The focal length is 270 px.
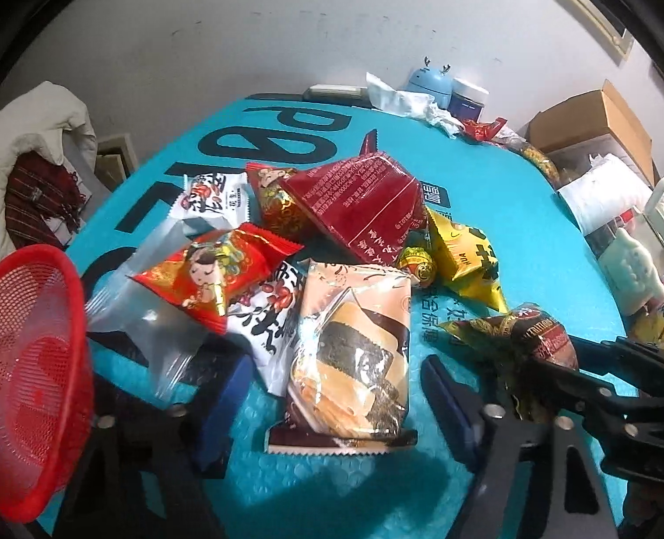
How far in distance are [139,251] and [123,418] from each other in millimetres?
96

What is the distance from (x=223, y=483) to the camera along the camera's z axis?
0.090 metres

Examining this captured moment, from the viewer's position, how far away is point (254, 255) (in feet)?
0.389

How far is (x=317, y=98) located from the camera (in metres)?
0.426

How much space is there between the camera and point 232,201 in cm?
19.2

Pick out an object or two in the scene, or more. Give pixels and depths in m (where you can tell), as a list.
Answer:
- dark red packet (361, 204): 0.159 m
- red mesh basket (33, 374)
- teal table (488, 199): 0.265 m

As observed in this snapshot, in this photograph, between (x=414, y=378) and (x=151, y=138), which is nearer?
(x=414, y=378)

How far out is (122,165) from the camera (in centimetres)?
61.6

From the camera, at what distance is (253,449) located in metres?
0.104

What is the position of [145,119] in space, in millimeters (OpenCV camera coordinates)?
(-512, -426, 525)

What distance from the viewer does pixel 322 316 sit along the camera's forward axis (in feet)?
0.396

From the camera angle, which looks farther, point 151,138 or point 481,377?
point 151,138

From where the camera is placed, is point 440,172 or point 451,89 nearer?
point 440,172

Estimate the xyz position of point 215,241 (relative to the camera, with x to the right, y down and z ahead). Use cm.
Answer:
(-5.2, -1.3, 11.3)

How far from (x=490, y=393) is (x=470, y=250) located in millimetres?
92

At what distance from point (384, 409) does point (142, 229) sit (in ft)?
0.730

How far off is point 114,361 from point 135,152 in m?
0.806

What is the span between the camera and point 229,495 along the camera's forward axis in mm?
86
